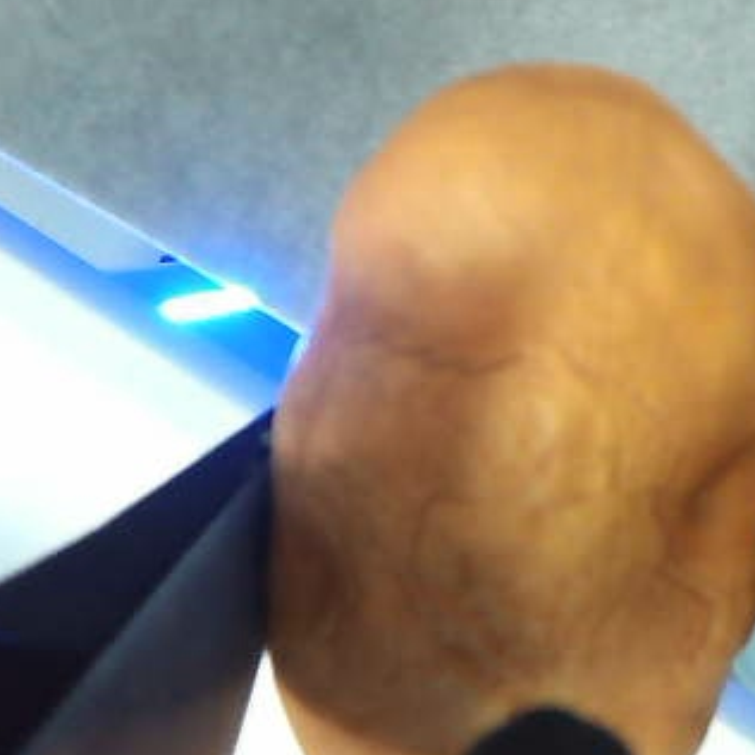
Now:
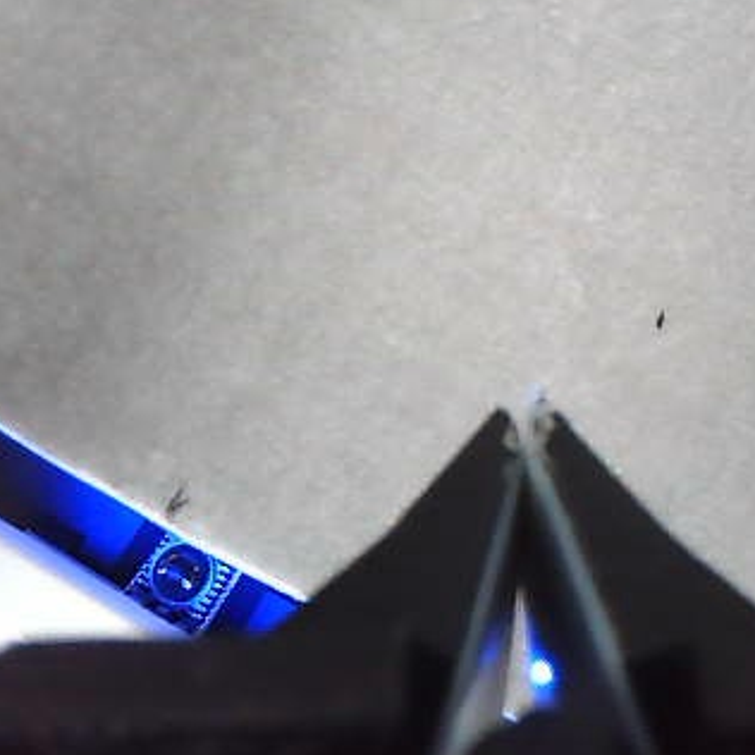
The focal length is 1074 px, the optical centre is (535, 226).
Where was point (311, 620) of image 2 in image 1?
on the gripper
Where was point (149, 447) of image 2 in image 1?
hidden
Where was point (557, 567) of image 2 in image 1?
on the gripper
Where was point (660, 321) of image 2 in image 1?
out of view
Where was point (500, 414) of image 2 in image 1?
on the gripper
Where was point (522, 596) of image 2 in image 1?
on the gripper
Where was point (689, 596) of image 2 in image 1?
on the gripper
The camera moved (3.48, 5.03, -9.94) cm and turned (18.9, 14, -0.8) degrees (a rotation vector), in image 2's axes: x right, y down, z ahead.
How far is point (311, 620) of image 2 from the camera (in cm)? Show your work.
In image 1: it moves with the camera, so can't triangulate
Depth by eye ~ 8.1 cm
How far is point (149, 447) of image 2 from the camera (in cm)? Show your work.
In image 1: hidden, so can't triangulate
Depth by eye ~ 34.1 cm
